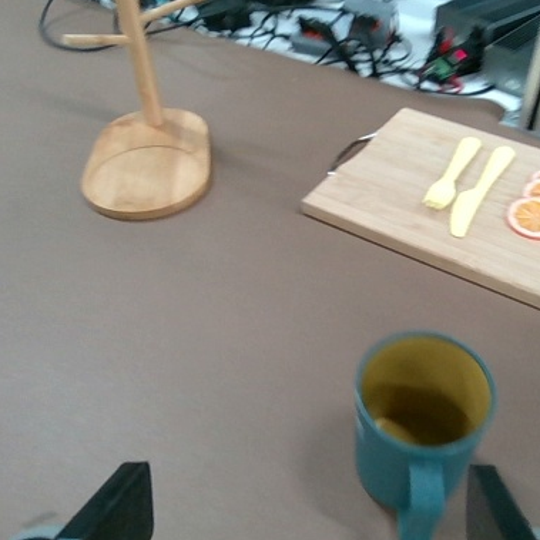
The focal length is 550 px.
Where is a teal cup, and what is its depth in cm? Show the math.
Pixel: (426, 396)
Edges: (373, 498), (451, 339)
Size in the image = sqrt((451 - 373)^2 + (498 - 339)^2) = 177 px
Real size ≈ 11.7 cm
Depth = focal length * real size / size in the image = 550 * 11.7 / 177 = 36.4 cm
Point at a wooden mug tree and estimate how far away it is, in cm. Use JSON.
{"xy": [147, 167], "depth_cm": 62.5}
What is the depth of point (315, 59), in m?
0.877
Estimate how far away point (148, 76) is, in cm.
64.2
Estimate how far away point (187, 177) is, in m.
0.611
